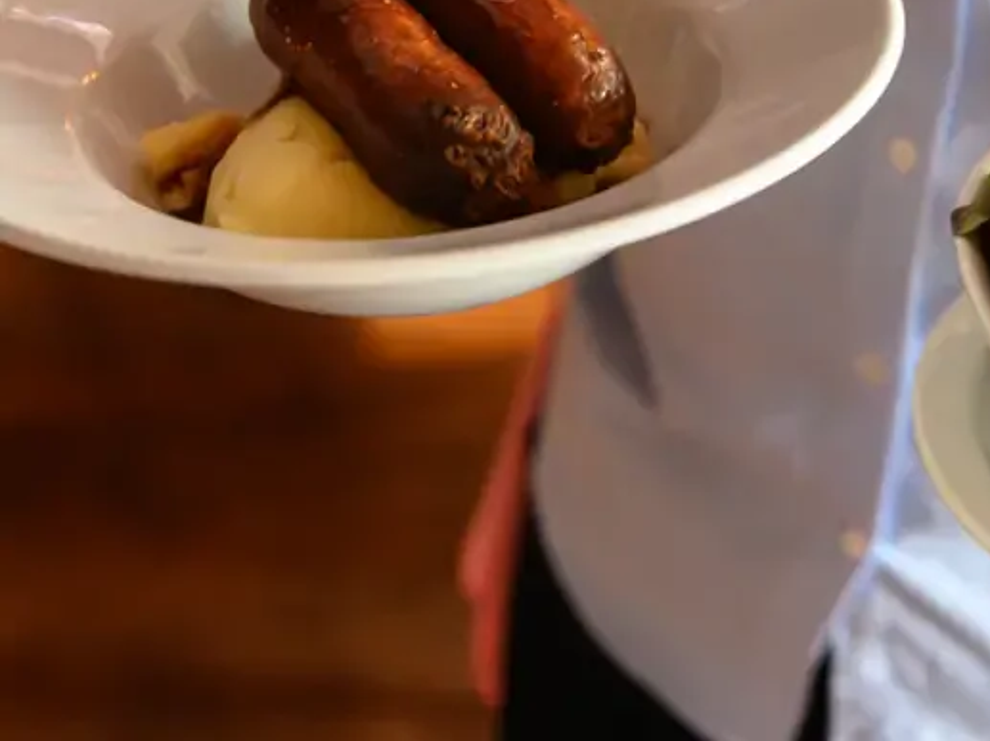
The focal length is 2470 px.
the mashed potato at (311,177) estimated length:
14 cm.
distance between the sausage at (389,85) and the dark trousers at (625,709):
38 cm.
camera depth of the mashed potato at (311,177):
71 cm.
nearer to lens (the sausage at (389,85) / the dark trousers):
The sausage.
